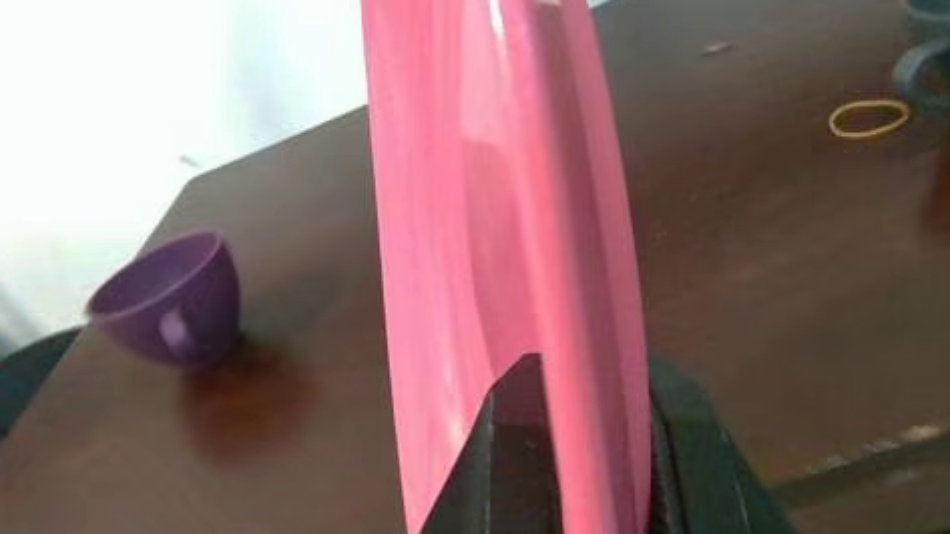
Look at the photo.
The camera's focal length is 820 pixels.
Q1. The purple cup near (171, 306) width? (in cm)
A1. 7.6 cm

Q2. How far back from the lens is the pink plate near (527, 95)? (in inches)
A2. 2.6 in

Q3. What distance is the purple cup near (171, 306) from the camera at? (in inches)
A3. 17.9 in

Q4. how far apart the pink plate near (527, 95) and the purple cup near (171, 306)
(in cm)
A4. 43.1 cm

